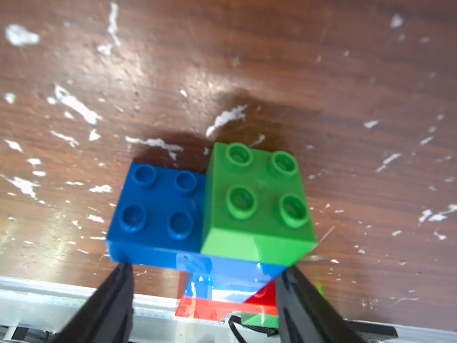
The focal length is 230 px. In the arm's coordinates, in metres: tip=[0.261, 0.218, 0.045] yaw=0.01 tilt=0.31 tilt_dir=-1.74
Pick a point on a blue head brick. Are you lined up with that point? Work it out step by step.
Blue head brick: pixel (160, 207)
Where the gripper would land: (199, 275)
Gap right in the picture ≈ -0.016 m
Gap up in the picture ≈ 0.026 m
Picture right, in the arm's axes = (cos(yaw), sin(yaw)) = (cos(0.01), sin(0.01)) = (1.000, 0.010)
Picture up, in the arm's axes = (-sin(yaw), cos(yaw)) = (-0.010, 1.000)
Move = gap right × picture right + gap up × picture up = -0.016 × (1.000, 0.010) + 0.026 × (-0.010, 1.000) = (-0.016, 0.026) m
New position = tip + move = (0.261, 0.218) + (-0.016, 0.026) = (0.245, 0.244) m
Distance to move = √((-0.016)² + 0.026²) = 0.031 m
Lined up (within 0.02 m)? 0.031 ≥ 0.02, so no
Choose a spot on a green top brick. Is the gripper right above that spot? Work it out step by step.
Green top brick: pixel (259, 192)
Where the gripper would land: (199, 275)
Gap right in the picture ≈ 0.018 m
Gap up in the picture ≈ 0.039 m
Picture right, in the arm's axes = (cos(yaw), sin(yaw)) = (cos(0.01), sin(0.01)) = (1.000, 0.010)
Picture up, in the arm's axes = (-sin(yaw), cos(yaw)) = (-0.010, 1.000)
Move = gap right × picture right + gap up × picture up = 0.018 × (1.000, 0.010) + 0.039 × (-0.010, 1.000) = (0.018, 0.039) m
New position = tip + move = (0.261, 0.218) + (0.018, 0.039) = (0.279, 0.257) m
Distance to move = √(0.018² + 0.039²) = 0.043 m
Lined up (within 0.02 m)? 0.043 ≥ 0.02, so no
